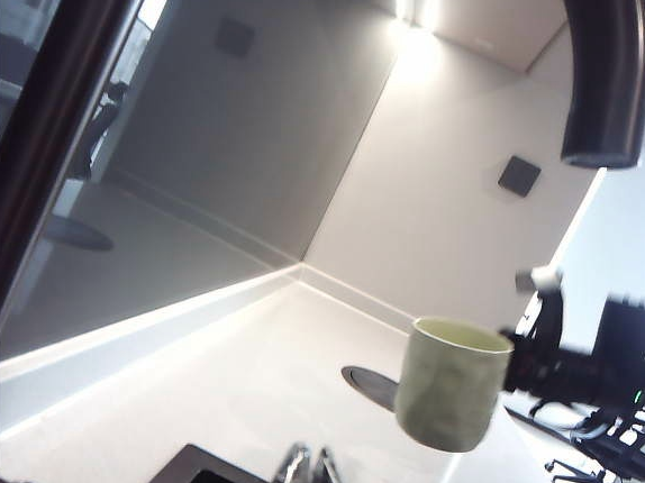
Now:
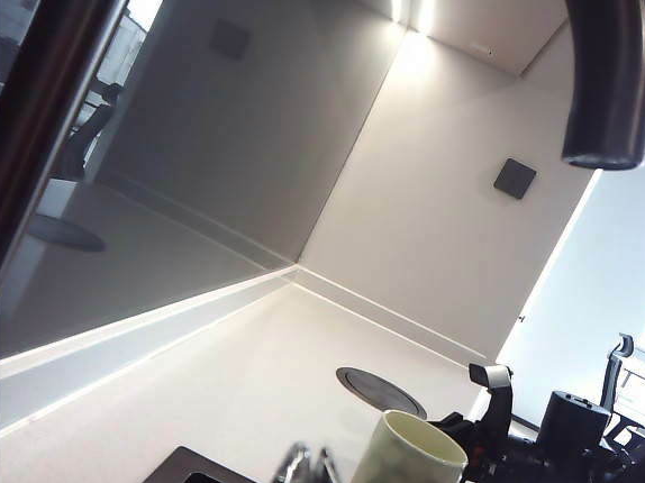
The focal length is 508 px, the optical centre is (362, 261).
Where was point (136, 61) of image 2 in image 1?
[142, 59]
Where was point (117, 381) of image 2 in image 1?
[125, 379]
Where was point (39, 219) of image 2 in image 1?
[50, 219]
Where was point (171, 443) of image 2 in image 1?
[179, 440]
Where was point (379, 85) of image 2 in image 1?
[383, 83]
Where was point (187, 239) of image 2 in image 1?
[192, 239]
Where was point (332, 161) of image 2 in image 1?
[336, 159]
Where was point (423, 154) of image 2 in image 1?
[427, 152]
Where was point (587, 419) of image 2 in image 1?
moved
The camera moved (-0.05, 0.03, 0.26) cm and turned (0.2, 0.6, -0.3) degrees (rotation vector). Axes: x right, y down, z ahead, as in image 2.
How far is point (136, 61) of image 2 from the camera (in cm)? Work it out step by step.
Match in image 1: (142, 59)
Lens distortion: small
Without the rotation = (142, 59) rotated by (-0.2, -0.6, 0.3) degrees = (137, 59)
Parallax in y = 59 - 61 = -2 px, too small to triangulate
Depth by eye: about 38.9 cm
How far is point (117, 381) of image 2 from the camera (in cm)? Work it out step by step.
Match in image 1: (125, 379)
Lens distortion: small
Without the rotation = (125, 379) rotated by (-0.2, -0.6, 0.3) degrees = (118, 380)
Parallax in x = 118 - 117 = 1 px, too small to triangulate
Depth by eye: about 50.8 cm
